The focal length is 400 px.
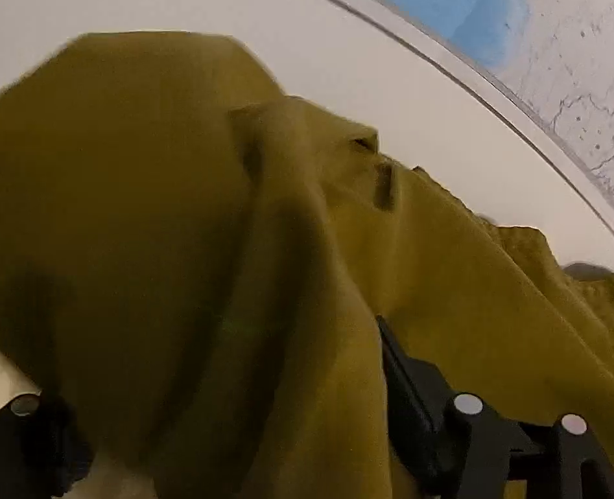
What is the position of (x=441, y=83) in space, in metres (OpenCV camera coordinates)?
(0.095, -0.110, 0.245)

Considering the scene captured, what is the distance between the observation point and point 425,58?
237 mm

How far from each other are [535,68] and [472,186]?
0.334 ft

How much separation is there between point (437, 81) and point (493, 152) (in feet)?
0.218

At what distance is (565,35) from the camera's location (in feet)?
0.637

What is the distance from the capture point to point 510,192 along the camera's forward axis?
0.909 ft

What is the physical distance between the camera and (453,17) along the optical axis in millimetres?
214

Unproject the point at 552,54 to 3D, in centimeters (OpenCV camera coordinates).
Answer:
(17.0, -12.2, 20.5)

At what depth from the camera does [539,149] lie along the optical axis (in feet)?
0.818

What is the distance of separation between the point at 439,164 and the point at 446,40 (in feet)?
0.302

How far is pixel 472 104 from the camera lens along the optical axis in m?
0.247

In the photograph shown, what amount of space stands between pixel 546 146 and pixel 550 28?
85 millimetres

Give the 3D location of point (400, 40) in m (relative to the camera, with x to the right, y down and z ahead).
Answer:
(0.066, -0.135, 0.234)

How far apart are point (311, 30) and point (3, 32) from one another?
35.0 cm

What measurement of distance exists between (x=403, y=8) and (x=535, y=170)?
150 mm

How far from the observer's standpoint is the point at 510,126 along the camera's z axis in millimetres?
247

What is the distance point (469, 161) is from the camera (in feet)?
0.898

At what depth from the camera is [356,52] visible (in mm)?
247
